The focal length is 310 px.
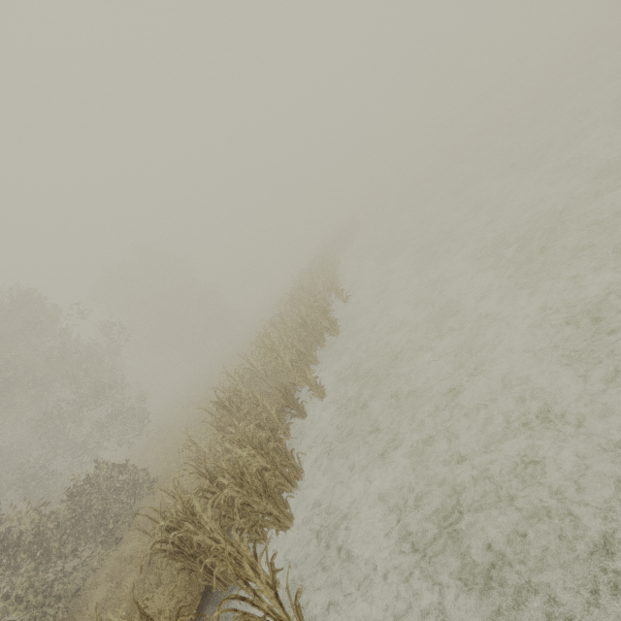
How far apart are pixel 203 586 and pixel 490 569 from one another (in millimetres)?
5167

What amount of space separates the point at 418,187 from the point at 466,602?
109 feet

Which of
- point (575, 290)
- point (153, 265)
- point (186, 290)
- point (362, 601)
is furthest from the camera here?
point (153, 265)

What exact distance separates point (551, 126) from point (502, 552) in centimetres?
1854

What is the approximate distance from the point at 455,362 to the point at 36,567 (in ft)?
41.7

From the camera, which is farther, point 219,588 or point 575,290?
point 575,290

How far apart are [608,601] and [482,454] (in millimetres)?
1885

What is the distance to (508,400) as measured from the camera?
4.98 metres

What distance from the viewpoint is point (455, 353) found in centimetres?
686

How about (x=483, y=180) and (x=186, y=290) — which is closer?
(x=483, y=180)

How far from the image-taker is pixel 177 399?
33250 millimetres

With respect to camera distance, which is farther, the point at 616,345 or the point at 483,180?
the point at 483,180

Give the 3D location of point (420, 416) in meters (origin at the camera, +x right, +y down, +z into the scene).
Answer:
(2.11, 2.04, 5.96)

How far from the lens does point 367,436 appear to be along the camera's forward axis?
6.46 m

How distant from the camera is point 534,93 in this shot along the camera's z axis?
85.1ft

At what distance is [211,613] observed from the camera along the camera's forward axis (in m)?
5.27

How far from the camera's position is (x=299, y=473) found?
645 centimetres

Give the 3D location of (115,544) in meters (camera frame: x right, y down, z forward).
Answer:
(-6.00, 7.22, 9.57)

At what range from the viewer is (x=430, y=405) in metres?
6.05

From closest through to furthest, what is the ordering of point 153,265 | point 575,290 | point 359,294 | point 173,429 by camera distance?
1. point 575,290
2. point 359,294
3. point 173,429
4. point 153,265

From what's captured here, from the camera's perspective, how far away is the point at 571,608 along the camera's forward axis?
2785 millimetres
